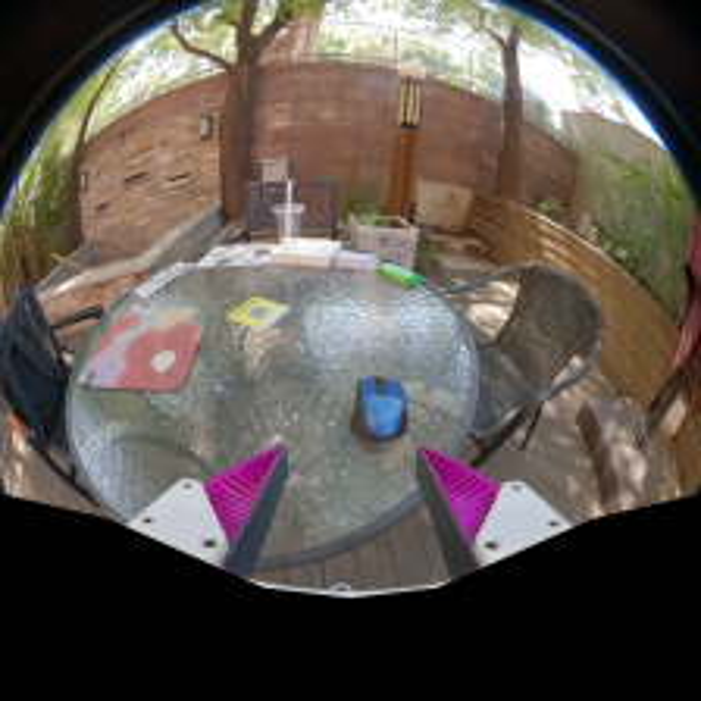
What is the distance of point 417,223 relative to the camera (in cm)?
322.7

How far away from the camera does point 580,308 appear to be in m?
0.678

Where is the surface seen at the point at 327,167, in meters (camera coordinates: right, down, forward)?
(-0.294, -2.252, 2.833)

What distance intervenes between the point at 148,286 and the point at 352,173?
10.492ft

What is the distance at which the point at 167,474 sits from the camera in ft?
0.737

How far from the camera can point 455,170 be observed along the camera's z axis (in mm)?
2989

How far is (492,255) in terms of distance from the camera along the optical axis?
2961 mm

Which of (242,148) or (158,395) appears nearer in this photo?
(158,395)

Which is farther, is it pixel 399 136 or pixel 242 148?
pixel 242 148

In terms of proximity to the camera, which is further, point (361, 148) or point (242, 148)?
point (361, 148)

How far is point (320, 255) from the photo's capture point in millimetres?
612

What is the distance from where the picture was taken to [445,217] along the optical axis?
3219 millimetres

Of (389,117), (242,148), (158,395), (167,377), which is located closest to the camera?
(158,395)

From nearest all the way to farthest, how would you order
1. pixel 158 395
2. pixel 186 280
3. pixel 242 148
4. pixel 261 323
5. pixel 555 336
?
pixel 158 395 → pixel 261 323 → pixel 186 280 → pixel 555 336 → pixel 242 148

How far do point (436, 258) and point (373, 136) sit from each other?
5.877 ft

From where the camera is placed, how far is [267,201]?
118.0 cm

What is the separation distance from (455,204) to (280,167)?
2296 mm

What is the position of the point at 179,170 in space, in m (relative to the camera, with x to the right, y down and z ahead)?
(-2.047, -2.145, 2.219)

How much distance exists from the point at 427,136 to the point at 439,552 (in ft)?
13.321

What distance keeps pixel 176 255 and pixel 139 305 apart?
169.0 cm

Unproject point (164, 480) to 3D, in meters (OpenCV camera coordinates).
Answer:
(-0.202, 0.142, 0.218)

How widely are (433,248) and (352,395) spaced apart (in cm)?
290.8

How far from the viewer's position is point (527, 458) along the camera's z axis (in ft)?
3.487
